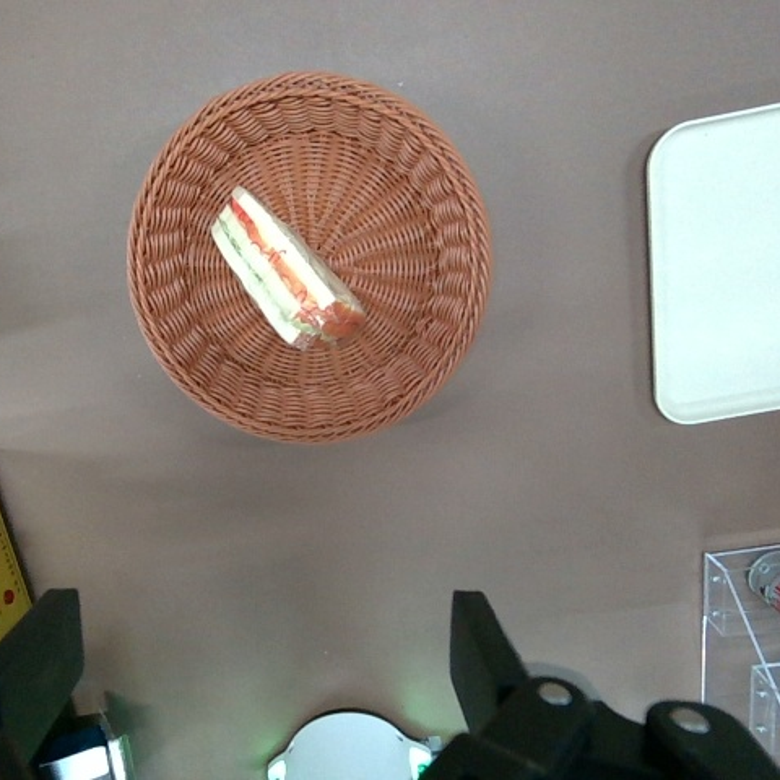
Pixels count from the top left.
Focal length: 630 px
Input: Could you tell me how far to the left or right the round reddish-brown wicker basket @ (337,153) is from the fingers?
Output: Probably 30 millimeters to the right.
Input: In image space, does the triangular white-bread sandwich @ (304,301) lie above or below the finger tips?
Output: In the image, the triangular white-bread sandwich @ (304,301) is above the finger tips.
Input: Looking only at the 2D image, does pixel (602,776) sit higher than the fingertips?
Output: No.
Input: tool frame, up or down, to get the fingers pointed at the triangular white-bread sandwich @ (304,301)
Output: Shift up.
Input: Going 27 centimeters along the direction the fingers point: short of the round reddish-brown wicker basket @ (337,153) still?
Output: Yes.
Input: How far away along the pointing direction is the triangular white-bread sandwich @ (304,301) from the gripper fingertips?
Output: Close to 296 millimeters.
